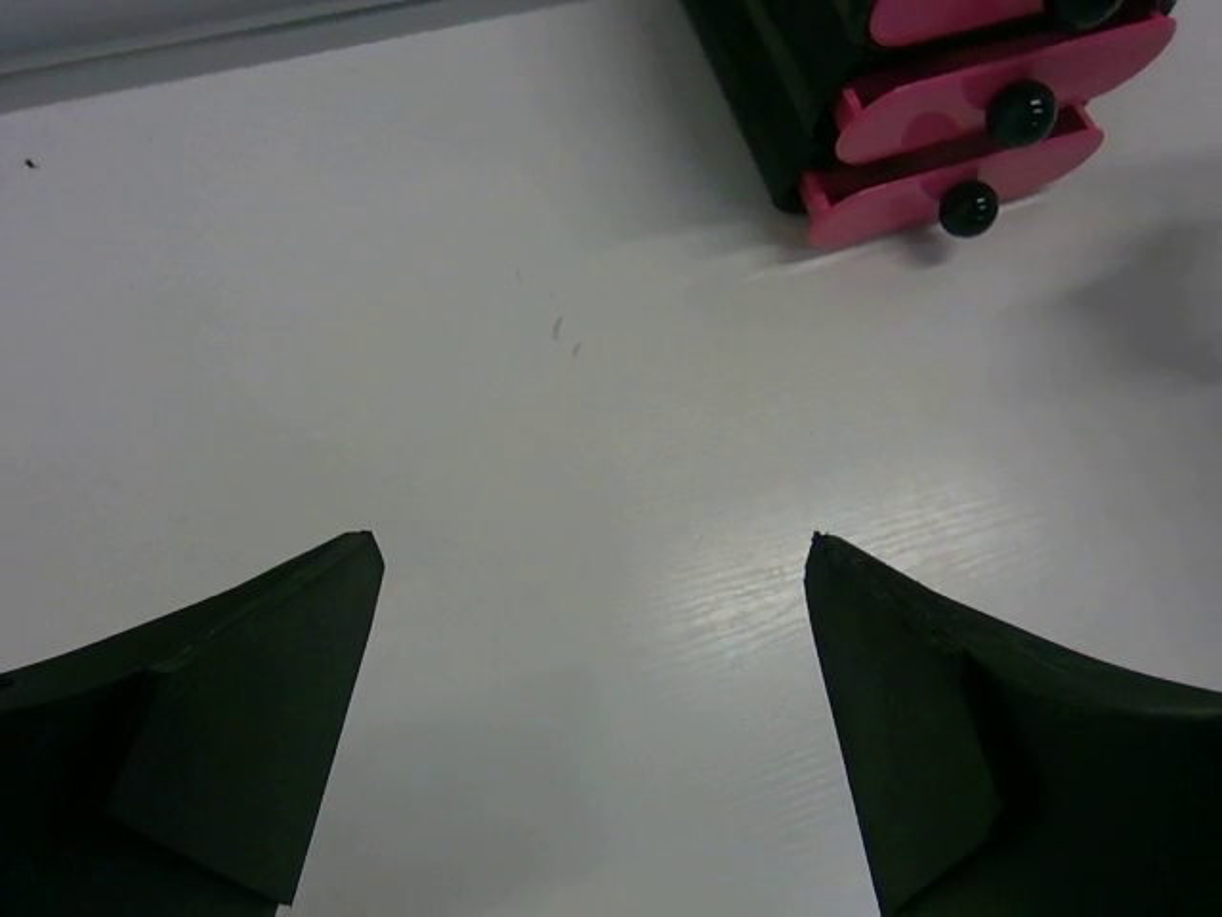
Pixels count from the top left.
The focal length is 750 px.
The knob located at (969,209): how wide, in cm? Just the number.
3.0

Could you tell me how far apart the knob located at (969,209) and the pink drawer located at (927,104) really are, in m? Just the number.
0.077

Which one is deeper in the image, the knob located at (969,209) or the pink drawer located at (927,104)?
knob

